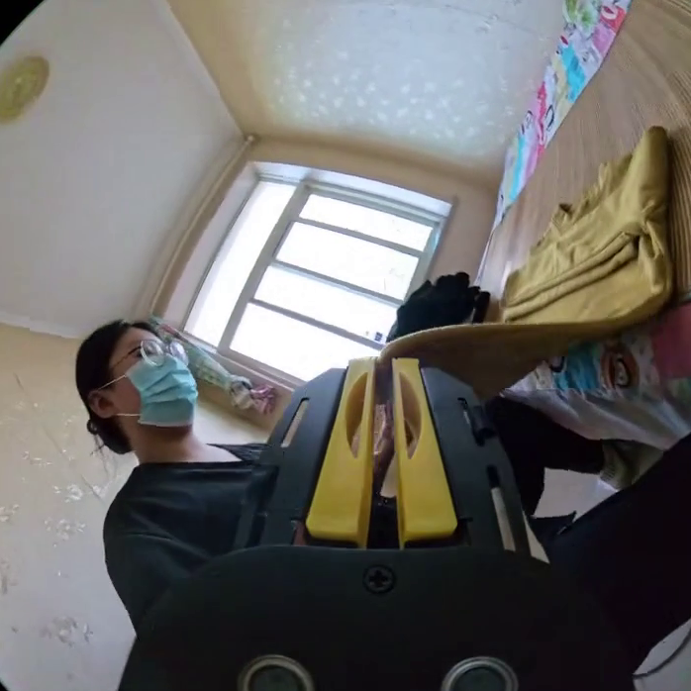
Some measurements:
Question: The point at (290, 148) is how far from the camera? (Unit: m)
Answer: Around 2.323 m.

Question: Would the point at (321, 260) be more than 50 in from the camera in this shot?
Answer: Yes

